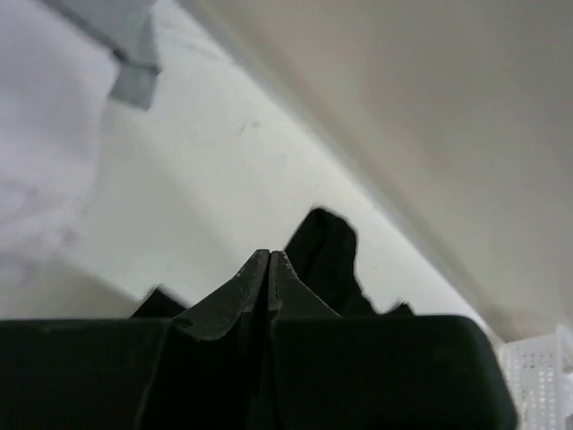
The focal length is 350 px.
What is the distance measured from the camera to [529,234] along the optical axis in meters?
0.466

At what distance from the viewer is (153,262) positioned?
11.53 inches

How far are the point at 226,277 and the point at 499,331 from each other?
60.5 cm

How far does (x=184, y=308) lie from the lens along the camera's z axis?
0.987 ft

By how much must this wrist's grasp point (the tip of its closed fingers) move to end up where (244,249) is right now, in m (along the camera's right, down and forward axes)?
(-0.031, 0.013, 0.202)

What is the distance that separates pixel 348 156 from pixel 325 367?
0.463 m

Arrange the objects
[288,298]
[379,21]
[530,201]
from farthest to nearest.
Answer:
1. [530,201]
2. [379,21]
3. [288,298]

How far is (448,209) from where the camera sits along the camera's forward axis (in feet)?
1.596

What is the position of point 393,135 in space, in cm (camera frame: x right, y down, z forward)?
(13.8, -10.2, 42.4)

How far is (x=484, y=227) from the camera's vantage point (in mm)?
489

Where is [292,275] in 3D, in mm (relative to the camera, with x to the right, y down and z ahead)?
(4, 17, 110)

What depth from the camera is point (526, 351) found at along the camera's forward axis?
24.75 inches

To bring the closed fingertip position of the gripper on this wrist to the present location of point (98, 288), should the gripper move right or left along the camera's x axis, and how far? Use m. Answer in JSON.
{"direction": "left", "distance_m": 0.133}

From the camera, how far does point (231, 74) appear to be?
1.269 feet

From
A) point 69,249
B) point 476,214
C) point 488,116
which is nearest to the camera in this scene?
point 69,249

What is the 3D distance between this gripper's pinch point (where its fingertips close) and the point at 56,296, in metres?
0.185

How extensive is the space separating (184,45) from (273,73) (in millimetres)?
108

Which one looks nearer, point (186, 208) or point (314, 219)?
point (186, 208)

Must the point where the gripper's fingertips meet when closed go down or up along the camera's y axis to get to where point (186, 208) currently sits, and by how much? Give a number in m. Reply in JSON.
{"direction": "up", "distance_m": 0.027}

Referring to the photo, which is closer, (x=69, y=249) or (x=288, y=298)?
(x=288, y=298)

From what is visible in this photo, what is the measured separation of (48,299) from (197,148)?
18.0cm

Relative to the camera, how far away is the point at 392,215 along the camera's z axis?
52.5cm

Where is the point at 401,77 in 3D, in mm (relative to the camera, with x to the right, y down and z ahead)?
(127, -148, 361)

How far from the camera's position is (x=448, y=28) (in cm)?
30.8

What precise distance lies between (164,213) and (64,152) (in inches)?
3.60

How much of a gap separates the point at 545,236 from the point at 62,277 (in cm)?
55.3

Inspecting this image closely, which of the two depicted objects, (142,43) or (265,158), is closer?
(142,43)
